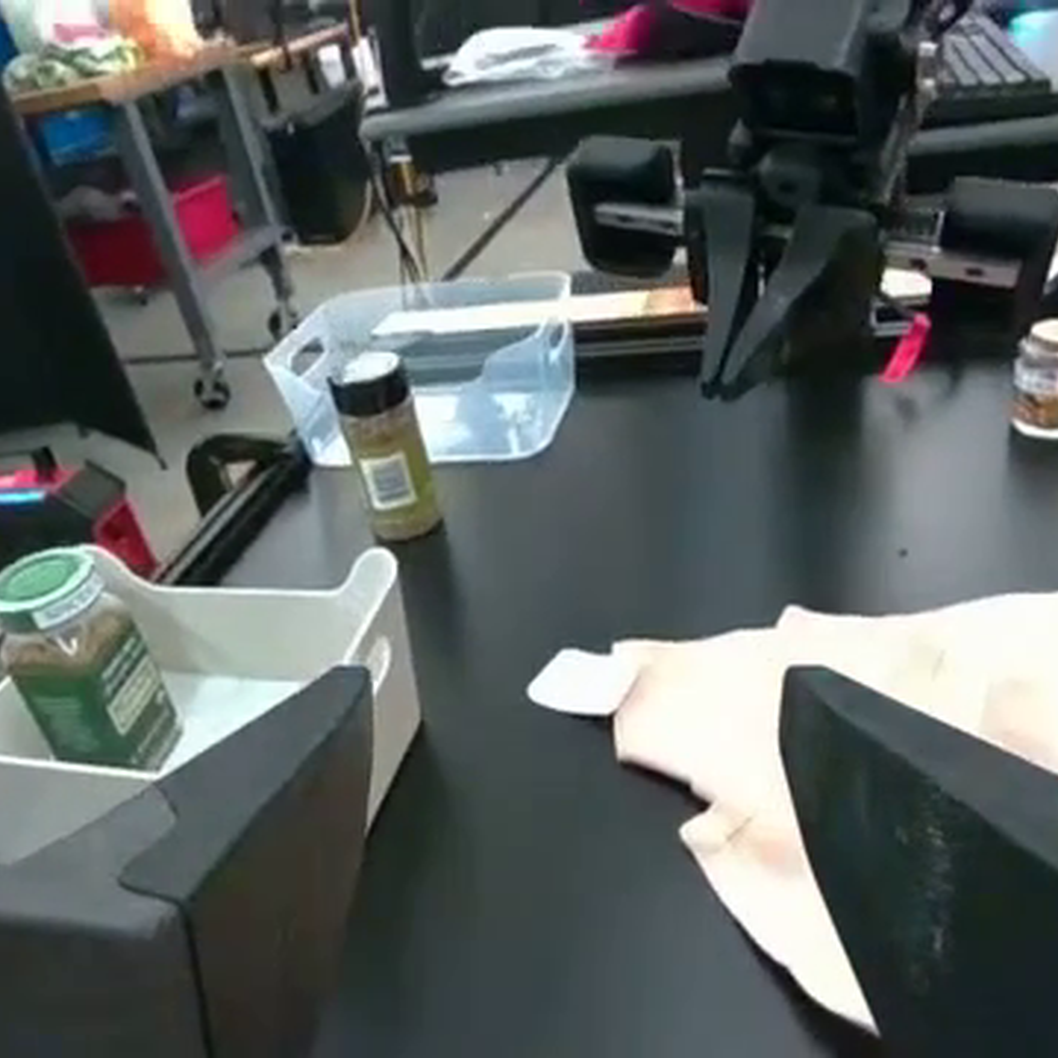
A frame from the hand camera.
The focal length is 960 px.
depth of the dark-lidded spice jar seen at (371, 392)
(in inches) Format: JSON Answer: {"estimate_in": 20.7}
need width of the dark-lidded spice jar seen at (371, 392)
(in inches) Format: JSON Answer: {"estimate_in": 1.7}
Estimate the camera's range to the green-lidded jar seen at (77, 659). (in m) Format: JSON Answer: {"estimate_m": 0.392}
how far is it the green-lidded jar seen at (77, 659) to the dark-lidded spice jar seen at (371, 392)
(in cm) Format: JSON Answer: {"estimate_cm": 21.4}
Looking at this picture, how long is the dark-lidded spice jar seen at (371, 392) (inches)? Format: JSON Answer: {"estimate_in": 4.3}
